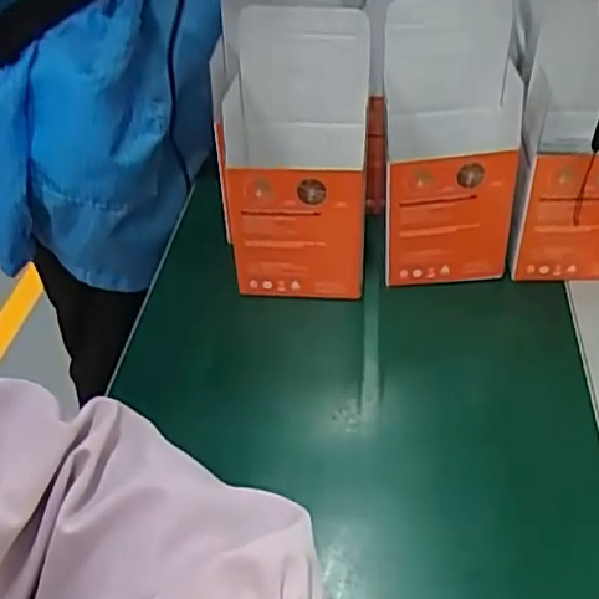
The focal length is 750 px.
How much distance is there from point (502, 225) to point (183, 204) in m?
0.276

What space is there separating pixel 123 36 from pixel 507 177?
276mm

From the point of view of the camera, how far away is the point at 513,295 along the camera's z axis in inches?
21.23

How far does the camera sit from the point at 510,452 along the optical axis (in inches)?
24.77

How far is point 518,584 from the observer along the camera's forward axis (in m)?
0.687

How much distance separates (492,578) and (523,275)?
33.0cm

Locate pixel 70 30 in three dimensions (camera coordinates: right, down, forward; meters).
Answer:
(-0.160, -0.188, 0.547)

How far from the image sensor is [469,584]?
0.709 metres

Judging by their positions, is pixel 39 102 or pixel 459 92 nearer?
pixel 459 92

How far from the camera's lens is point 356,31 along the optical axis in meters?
0.461

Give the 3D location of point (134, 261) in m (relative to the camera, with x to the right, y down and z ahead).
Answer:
(-0.145, -0.033, 0.674)

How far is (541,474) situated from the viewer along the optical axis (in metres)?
0.631

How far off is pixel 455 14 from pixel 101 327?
18.22 inches

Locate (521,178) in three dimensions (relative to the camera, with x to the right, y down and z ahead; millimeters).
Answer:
(145, -79, 488)

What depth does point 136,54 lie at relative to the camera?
58.7 cm

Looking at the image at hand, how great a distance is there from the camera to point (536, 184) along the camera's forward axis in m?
0.490

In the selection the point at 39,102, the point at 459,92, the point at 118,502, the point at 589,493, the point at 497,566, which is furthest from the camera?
the point at 497,566

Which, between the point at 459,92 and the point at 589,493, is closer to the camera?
the point at 459,92

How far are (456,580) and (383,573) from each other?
0.090 m

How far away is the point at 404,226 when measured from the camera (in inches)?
19.97

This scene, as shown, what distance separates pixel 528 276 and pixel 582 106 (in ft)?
0.398

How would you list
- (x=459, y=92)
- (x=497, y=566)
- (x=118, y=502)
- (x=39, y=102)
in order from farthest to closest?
(x=497, y=566), (x=39, y=102), (x=459, y=92), (x=118, y=502)
